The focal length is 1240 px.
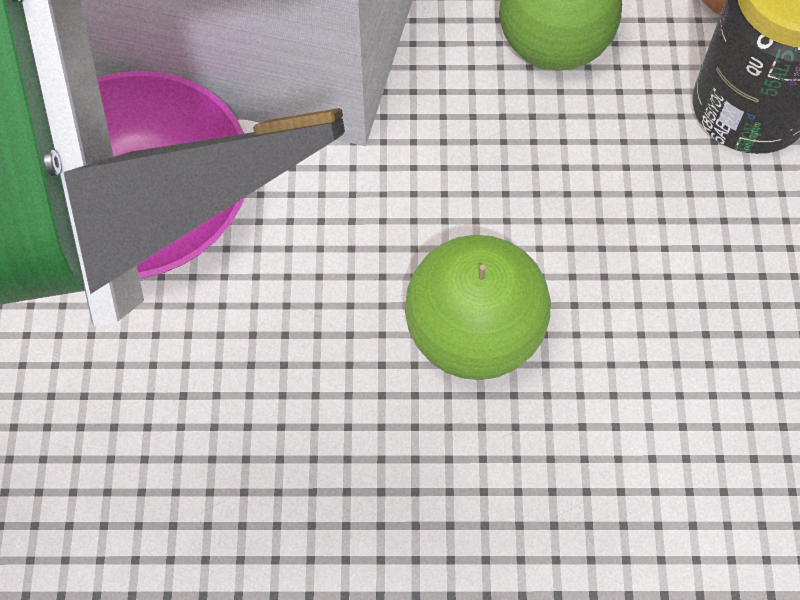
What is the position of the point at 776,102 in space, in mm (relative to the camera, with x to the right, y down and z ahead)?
(183, -96, 603)

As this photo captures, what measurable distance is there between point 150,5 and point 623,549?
33.7 centimetres

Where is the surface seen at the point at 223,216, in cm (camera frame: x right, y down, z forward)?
(-8.8, -4.1, 61.7)

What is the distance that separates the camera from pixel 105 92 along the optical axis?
641 mm

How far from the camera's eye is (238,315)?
61.4 centimetres

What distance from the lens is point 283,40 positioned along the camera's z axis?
58.8 cm

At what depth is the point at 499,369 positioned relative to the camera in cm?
56.4

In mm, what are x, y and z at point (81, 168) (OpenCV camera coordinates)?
(-61, -25, 236)

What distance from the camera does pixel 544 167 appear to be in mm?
649

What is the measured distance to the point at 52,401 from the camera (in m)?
0.595

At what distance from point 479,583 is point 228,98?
27.9 centimetres

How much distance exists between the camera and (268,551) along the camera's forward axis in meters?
0.564

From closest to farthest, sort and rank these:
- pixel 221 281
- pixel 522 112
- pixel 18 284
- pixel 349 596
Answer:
pixel 18 284
pixel 349 596
pixel 221 281
pixel 522 112

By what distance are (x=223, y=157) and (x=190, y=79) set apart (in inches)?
16.31

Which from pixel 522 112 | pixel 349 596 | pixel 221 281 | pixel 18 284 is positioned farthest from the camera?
pixel 522 112

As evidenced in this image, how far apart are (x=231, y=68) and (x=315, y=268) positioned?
108mm

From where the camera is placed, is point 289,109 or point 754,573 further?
point 289,109

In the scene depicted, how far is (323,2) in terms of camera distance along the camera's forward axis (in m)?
0.554

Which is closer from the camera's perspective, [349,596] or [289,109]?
[349,596]

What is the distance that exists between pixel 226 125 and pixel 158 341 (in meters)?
0.115

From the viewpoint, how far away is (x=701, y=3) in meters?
0.694

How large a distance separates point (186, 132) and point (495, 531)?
0.260 metres

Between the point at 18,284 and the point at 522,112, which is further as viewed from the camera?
the point at 522,112
